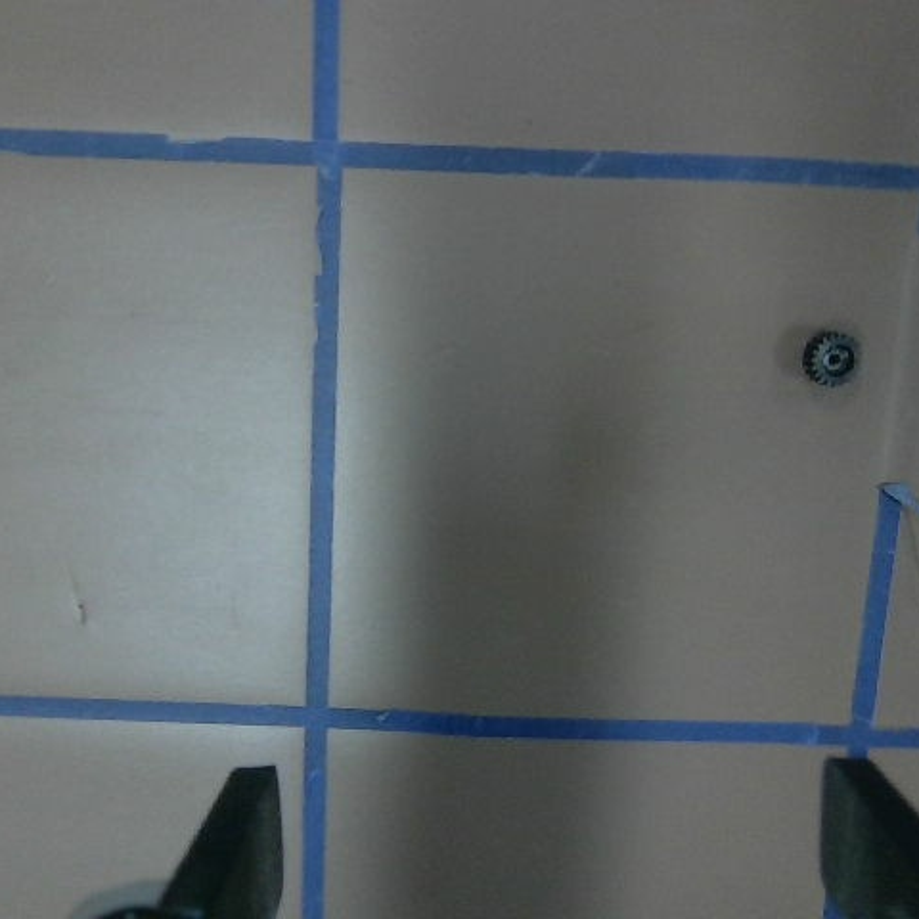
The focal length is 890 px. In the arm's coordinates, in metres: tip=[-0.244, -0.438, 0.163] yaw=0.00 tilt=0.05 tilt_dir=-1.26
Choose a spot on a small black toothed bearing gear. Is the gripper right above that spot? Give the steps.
Small black toothed bearing gear: pixel (829, 353)
Where the gripper would land: (502, 522)
Gap right in the picture ≈ 0.129 m
Gap up in the picture ≈ 0.067 m
Picture right, in the arm's axes = (cos(yaw), sin(yaw)) = (cos(0.00), sin(0.00)) = (1.000, 0.000)
Picture up, in the arm's axes = (-sin(yaw), cos(yaw)) = (0.000, 1.000)
Move = gap right × picture right + gap up × picture up = 0.129 × (1.000, 0.000) + 0.067 × (0.000, 1.000) = (0.129, 0.067) m
Target = tip + move = (-0.244, -0.438) + (0.129, 0.067) = (-0.115, -0.371) m
Length of the move = √(0.129² + 0.067²) = 0.145 m
Lined up (within 0.02 m)? 0.145 ≥ 0.02, so no
